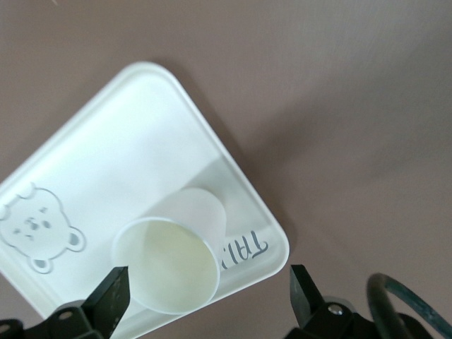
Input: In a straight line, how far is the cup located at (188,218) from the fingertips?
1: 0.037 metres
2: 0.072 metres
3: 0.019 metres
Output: 1
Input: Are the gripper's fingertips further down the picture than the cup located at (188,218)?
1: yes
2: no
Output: 1
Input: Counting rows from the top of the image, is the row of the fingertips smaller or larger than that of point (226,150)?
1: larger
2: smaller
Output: 1
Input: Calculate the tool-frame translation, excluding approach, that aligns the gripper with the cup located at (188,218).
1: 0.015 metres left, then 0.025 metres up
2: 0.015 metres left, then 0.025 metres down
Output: 1
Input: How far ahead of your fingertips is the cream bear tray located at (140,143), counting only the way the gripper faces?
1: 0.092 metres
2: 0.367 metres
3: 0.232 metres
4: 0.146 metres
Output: 1
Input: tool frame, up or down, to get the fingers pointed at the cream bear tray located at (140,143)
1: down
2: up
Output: 2
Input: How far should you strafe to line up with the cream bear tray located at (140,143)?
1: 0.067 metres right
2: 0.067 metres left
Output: 2
